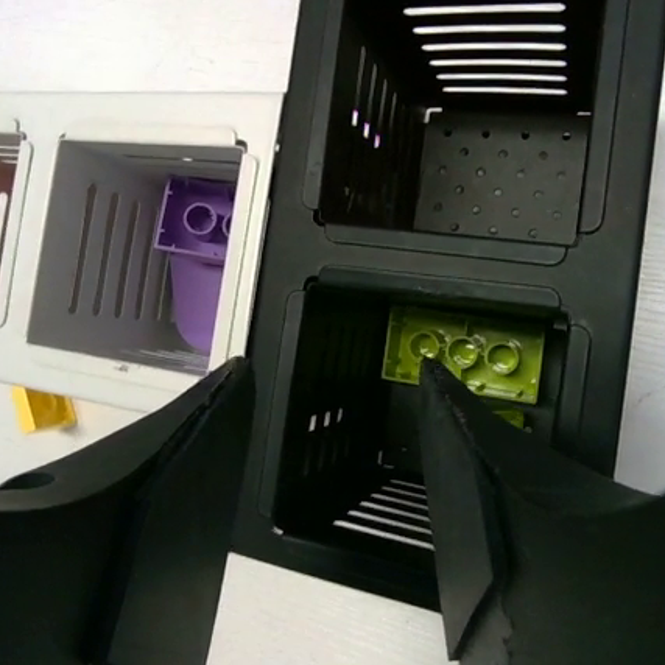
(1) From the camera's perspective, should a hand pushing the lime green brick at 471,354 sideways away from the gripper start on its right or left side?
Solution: left
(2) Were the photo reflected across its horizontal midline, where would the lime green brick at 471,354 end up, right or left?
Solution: right
